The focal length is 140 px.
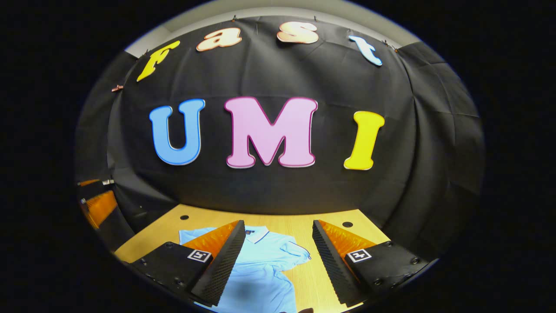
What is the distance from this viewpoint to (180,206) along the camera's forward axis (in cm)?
64.5

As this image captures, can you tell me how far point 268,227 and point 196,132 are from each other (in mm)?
569

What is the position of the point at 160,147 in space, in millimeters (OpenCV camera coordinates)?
(-563, -67, 482)

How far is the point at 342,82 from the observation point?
47.2 cm

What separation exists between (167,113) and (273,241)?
787mm

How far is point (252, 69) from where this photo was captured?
0.458 m

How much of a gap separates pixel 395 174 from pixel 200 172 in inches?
40.21

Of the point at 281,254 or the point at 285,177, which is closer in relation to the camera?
the point at 281,254

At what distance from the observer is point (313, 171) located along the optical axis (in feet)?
1.886

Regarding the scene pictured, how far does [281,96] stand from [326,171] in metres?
0.397

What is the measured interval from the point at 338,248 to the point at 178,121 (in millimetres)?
695

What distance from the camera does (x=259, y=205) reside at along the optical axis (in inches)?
25.08

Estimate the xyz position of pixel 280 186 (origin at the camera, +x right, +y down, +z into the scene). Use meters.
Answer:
(0.009, 0.129, 0.595)

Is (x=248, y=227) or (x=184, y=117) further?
(x=248, y=227)

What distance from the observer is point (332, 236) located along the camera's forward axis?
0.098 m

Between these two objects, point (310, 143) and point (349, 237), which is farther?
point (310, 143)

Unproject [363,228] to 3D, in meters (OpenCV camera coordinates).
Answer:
(0.388, 0.353, 0.481)

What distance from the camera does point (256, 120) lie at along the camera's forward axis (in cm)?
49.9

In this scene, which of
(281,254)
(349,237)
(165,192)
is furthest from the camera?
(165,192)

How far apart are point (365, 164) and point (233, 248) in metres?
0.649

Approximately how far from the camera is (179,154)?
51.2cm

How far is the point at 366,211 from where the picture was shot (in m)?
0.661

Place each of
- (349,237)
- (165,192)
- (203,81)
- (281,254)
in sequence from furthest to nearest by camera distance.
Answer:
(165,192)
(203,81)
(281,254)
(349,237)
